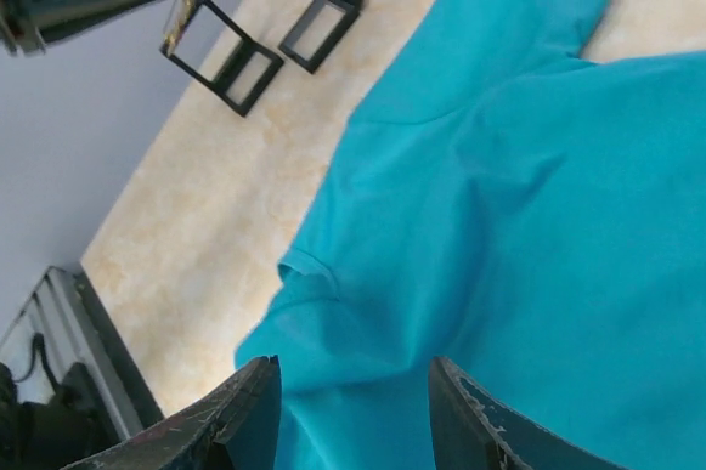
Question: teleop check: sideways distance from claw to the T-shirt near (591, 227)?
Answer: Right: 12.3 centimeters.

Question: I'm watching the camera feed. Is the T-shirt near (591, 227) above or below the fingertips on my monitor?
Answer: Above.

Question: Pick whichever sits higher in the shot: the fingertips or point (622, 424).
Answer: The fingertips.

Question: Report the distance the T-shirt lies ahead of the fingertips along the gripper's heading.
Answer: About 12.4 centimeters.

